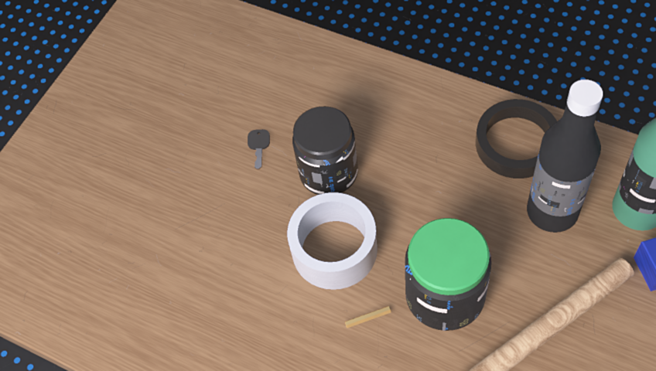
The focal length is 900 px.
The vector from the spot at (409,303) to the jar located at (325,150) has a length of 19.1 cm.
Looking through the camera, the bottle located at (566,161) is about 90.1 cm away.
The bottle located at (566,161) and the spot at (99,128) sit about 59.1 cm from each other.
Between the spot at (213,60) and the spot at (64,361), the object deeper in the scene is the spot at (213,60).
Between the spot at (64,361) and the spot at (230,216), the distance is 24.9 cm.
Depth-wise, of the spot at (99,128) and the jar located at (325,150), the nearer is the jar located at (325,150).
Relative to the camera, the spot at (230,216) sits at a depth of 107.1 cm.
The z-distance from the camera to the spot at (490,265) is 91.3 cm.
